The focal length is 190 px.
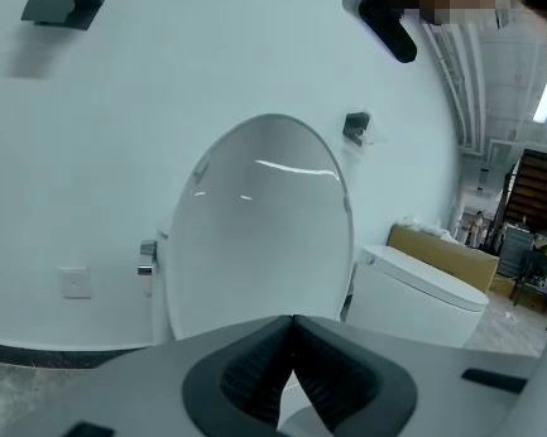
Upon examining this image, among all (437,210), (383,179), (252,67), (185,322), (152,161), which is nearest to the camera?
(185,322)

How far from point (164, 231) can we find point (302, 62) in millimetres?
778

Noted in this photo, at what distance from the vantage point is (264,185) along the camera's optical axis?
30.9 cm

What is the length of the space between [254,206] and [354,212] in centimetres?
86.7

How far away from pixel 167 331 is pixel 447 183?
11.463 feet

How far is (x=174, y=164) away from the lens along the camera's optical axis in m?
0.511

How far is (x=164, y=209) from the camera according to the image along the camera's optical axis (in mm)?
522

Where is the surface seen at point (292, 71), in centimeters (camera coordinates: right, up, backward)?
(6.0, 55.8, -61.9)

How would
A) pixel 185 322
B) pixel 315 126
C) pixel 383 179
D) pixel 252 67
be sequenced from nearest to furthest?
1. pixel 185 322
2. pixel 252 67
3. pixel 315 126
4. pixel 383 179

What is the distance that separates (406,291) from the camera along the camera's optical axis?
0.743 m

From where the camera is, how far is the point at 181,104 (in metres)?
0.475

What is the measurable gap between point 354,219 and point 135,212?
1.012 m

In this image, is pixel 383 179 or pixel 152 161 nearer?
pixel 152 161

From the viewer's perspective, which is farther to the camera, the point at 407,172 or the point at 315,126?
the point at 407,172

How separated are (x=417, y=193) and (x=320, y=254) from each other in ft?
5.707

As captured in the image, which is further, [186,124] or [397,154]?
[397,154]

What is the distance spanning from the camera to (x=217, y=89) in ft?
1.687

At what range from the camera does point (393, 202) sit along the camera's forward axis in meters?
1.263

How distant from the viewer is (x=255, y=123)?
29.0 centimetres

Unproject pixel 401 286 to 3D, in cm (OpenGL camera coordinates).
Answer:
(60.7, -32.7, -76.6)

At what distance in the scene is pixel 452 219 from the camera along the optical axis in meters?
3.162

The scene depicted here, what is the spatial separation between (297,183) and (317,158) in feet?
0.249

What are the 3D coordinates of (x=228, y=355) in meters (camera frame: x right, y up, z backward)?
(-0.020, -0.056, -0.068)
